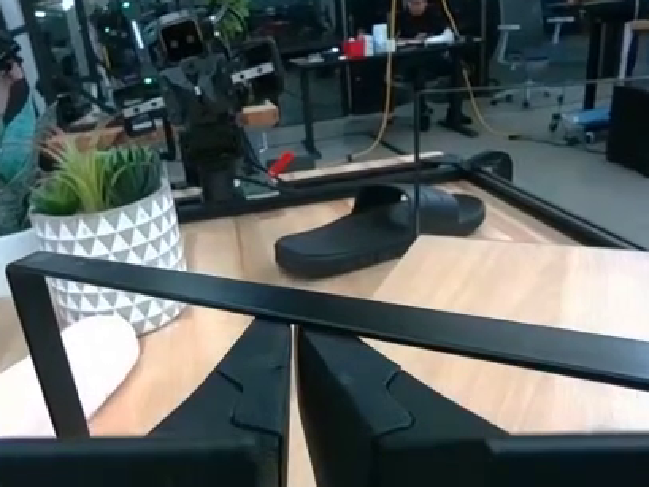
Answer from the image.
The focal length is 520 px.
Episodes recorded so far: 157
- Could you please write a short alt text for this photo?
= A robot gripper faces a wooden table in a workshop-like office.
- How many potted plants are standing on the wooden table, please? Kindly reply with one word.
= One
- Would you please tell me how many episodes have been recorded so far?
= 157 episodes
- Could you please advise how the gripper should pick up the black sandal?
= Grip it gently by the strap.
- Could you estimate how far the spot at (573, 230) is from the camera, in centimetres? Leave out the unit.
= 60
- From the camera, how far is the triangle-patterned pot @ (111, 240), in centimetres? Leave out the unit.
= 42
